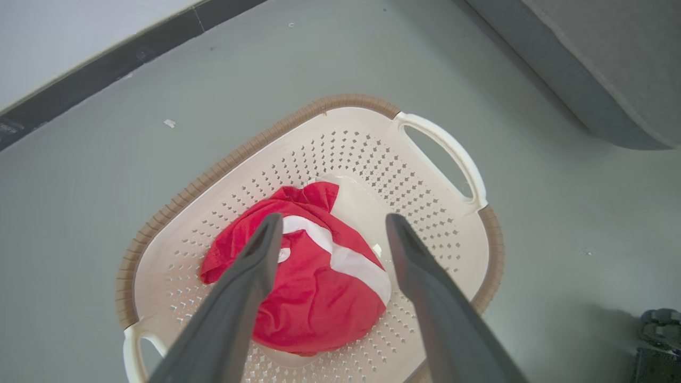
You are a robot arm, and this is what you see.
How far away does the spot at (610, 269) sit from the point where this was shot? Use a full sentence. The z-distance from the camera to the spot at (610, 269) is 15.9 inches.
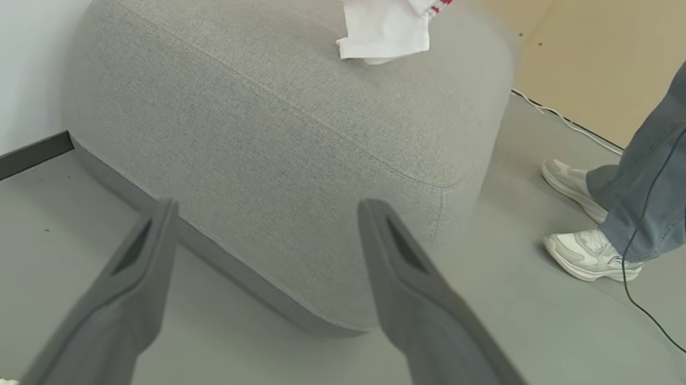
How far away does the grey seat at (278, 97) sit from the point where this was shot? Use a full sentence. The z-distance from the camera to the grey seat at (278, 97) is 19.2 inches.
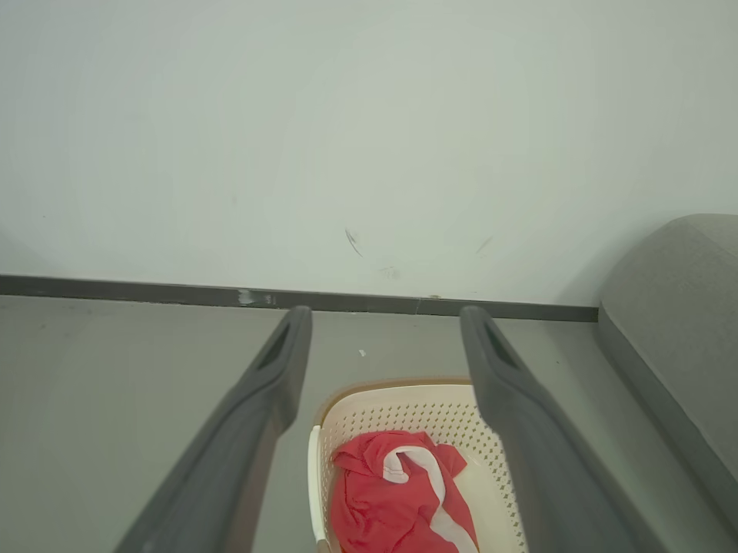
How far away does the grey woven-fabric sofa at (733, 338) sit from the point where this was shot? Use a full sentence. The z-distance from the camera to the grey woven-fabric sofa at (733, 338) is 19.0 inches.
